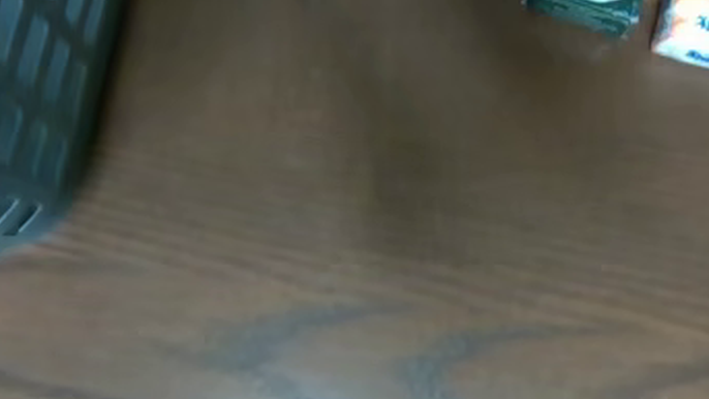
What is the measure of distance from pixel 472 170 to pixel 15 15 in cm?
21.1

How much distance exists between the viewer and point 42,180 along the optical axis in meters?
0.310

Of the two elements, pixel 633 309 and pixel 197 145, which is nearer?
pixel 633 309

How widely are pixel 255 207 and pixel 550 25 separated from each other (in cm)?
19.2

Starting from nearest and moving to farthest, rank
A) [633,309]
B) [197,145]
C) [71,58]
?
[71,58], [633,309], [197,145]

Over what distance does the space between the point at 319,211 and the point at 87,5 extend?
5.45 inches

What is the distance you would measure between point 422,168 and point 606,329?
0.131 metres

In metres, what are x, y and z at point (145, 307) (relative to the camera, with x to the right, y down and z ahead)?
(-0.103, 0.055, 0.357)

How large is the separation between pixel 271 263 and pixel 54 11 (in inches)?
5.73

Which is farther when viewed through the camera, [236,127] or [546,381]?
[236,127]

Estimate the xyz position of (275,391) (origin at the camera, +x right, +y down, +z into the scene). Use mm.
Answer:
(-39, 97, 345)

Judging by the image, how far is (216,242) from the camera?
36.1 cm

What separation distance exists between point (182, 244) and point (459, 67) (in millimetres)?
174

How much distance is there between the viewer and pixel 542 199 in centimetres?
35.5

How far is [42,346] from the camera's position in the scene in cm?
35.7

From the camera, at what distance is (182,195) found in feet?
1.204

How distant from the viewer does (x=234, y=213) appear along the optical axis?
364 millimetres

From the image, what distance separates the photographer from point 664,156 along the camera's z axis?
35.5 cm

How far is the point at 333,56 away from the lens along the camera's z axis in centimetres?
37.7

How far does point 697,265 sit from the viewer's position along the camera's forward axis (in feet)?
1.122

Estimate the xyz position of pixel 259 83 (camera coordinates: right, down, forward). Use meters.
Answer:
(-0.049, -0.061, 0.377)

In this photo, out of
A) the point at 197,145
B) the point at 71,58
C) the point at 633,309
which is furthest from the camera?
the point at 197,145

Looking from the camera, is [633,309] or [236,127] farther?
[236,127]
